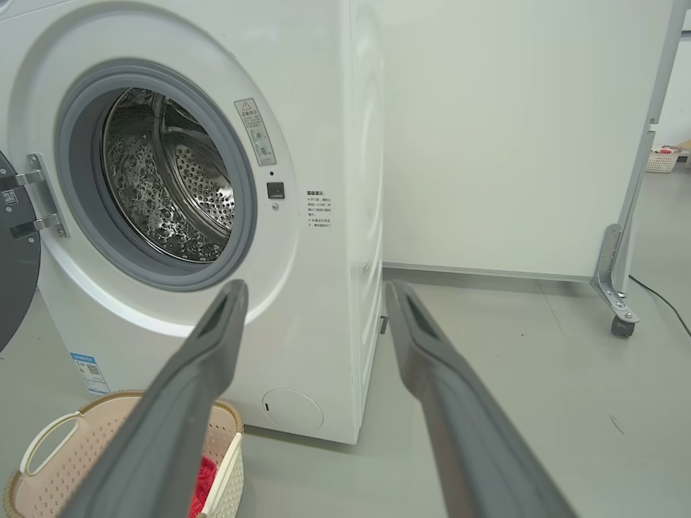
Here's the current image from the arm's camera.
Is it the spot at pixel <508, 278> or the spot at pixel <370, 347> that's closer to the camera? Format: JSON -> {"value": "spot at pixel <370, 347>"}
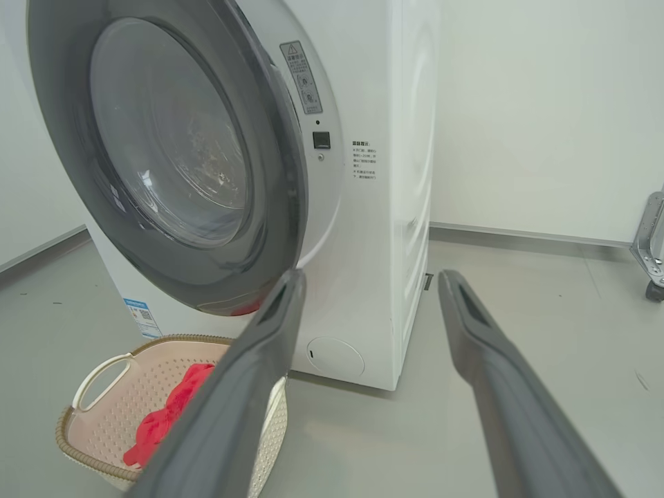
Is it the spot at pixel <503, 154> or the spot at pixel <350, 339> that's closer to the camera? Format: JSON -> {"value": "spot at pixel <350, 339>"}
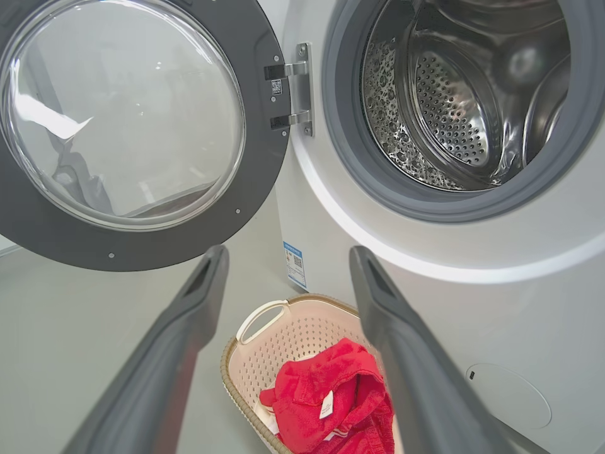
Is it the spot at pixel <54, 374> or the spot at pixel <184, 57> that's closer to the camera? Format: JSON -> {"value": "spot at pixel <184, 57>"}
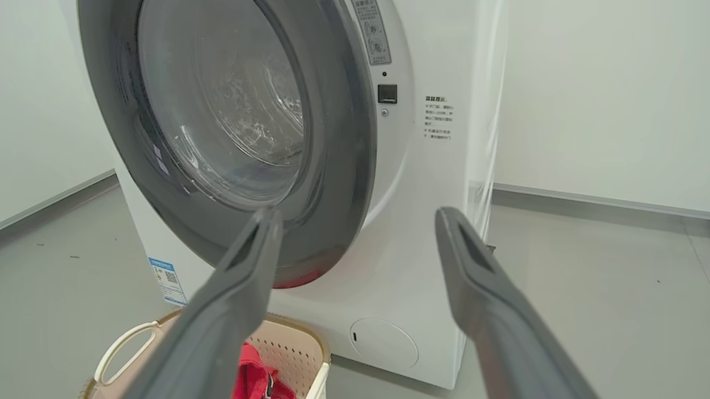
Is it the spot at pixel <416, 196> or the spot at pixel <111, 185> that's closer to the camera? Format: JSON -> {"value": "spot at pixel <416, 196>"}
